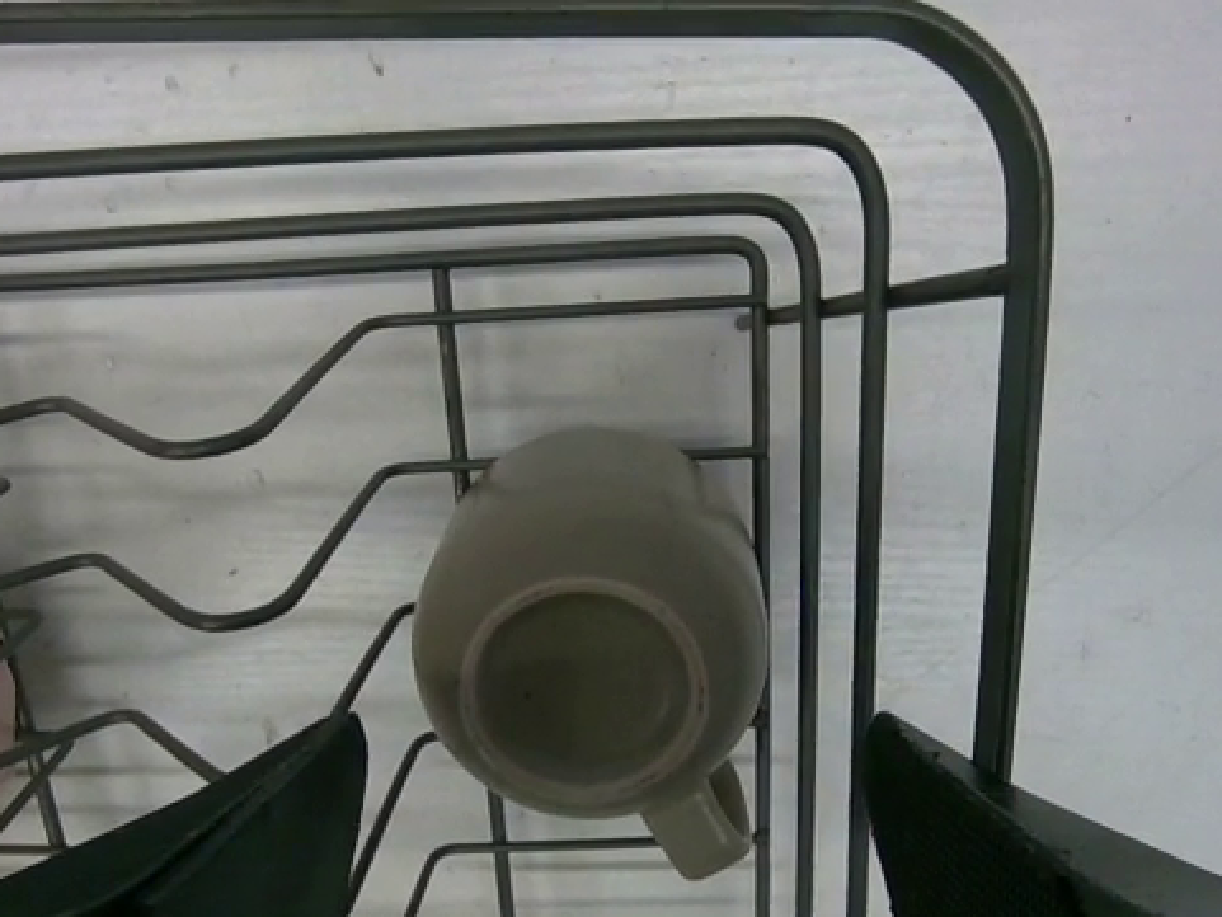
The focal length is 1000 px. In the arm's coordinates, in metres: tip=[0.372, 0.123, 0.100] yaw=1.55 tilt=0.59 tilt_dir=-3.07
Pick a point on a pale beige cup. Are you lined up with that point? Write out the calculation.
Pale beige cup: at (588, 636)
Spot straight below the gripper: (613, 684)
Error right in the picture ≈ -0.003 m
Error up in the picture ≈ 0.009 m
Picture right, in the arm's axes = (cos(yaw), sin(yaw)) = (cos(1.55), sin(1.55)) = (0.021, 1.000)
Picture up, in the arm's axes = (-sin(yaw), cos(yaw)) = (-1.000, 0.021)
Move = error right × picture right + error up × picture up = -0.003 × (0.021, 1.000) + 0.009 × (-1.000, 0.021) = (-0.009, -0.003) m
New position = tip + move = (0.372, 0.123) + (-0.009, -0.003) = (0.363, 0.120) m
Length of the move = √((-0.009)² + (-0.003)²) = 0.009 m
Lined up (within 0.02 m)? 0.009 < 0.02, so yes
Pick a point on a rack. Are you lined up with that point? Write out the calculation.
Rack: at (1022, 306)
Spot straight below the gripper: (613, 684)
Error right in the picture ≈ 0.048 m
Error up in the picture ≈ 0.060 m
Picture right, in the arm's axes = (cos(yaw), sin(yaw)) = (cos(1.55), sin(1.55)) = (0.021, 1.000)
Picture up, in the arm's axes = (-sin(yaw), cos(yaw)) = (-1.000, 0.021)
Move = error right × picture right + error up × picture up = 0.048 × (0.021, 1.000) + 0.060 × (-1.000, 0.021) = (-0.059, 0.049) m
New position = tip + move = (0.372, 0.123) + (-0.059, 0.049) = (0.313, 0.172) m
Length of the move = √((-0.059)² + 0.049²) = 0.077 m
Lined up (within 0.02 m)? 0.077 ≥ 0.02, so no
